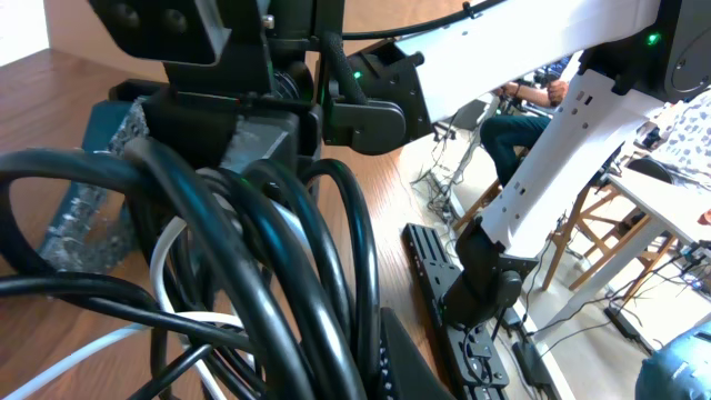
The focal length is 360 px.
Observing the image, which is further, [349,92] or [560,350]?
[560,350]

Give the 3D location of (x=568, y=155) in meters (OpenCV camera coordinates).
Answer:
(0.195, -0.042, 0.333)

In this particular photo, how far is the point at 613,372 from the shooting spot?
73.13 inches

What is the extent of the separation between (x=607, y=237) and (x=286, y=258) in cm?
317.7

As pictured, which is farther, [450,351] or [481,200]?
[481,200]

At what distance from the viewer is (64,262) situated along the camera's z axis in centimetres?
12.9

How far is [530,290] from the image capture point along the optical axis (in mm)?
2223

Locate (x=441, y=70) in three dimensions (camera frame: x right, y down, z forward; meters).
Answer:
(0.057, -0.088, 0.244)

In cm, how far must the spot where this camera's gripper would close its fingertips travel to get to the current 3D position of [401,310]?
43.1

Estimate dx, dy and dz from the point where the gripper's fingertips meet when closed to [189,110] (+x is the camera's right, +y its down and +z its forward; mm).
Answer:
(-72, -72, 60)

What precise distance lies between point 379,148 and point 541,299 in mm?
2348

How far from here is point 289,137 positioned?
153mm

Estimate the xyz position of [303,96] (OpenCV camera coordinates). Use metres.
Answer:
(-0.036, -0.068, 0.236)

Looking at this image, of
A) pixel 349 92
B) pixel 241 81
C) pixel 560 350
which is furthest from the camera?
pixel 560 350

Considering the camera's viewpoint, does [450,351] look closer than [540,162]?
No

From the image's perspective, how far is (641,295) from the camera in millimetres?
2473

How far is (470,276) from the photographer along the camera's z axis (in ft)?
1.423

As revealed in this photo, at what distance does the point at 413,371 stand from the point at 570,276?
9.771 ft

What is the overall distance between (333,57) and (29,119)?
1.921ft

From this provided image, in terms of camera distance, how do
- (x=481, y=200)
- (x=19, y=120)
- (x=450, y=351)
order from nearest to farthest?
(x=450, y=351) < (x=19, y=120) < (x=481, y=200)

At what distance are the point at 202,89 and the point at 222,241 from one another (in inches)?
5.14

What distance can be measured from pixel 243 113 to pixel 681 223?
1.918 m

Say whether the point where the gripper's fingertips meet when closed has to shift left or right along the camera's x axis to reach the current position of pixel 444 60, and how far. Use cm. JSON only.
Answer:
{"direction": "right", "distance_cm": 5.9}

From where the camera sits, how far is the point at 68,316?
1.118 feet

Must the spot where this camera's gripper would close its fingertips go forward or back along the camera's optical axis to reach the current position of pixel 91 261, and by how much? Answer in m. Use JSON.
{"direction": "forward", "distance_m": 0.046}

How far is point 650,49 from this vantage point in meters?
0.266

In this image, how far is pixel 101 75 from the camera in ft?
2.414
